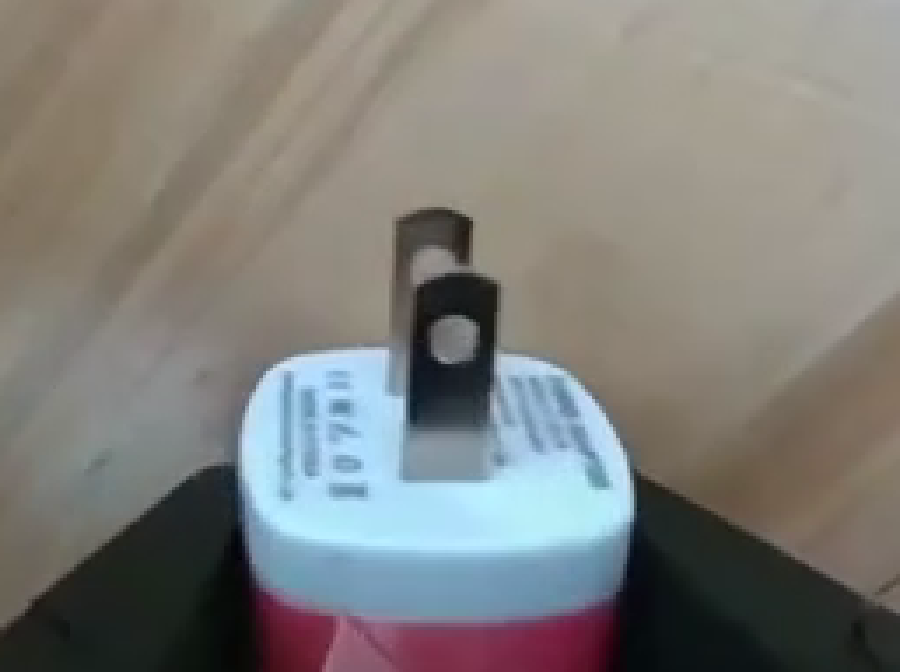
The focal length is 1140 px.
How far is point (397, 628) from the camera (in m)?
0.081
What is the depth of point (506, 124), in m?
0.090
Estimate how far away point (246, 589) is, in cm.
9.1
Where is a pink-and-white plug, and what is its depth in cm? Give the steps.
Pixel: (432, 453)
Edge pixels: (250, 555), (628, 539)
Size in pixels = √((628 - 250)² + (555 - 539)²) = 378 px
Actual size ≈ 2.7 cm
Distance = focal length · actual size / size in pixels = 1140 · 2.7 / 378 = 8.1 cm
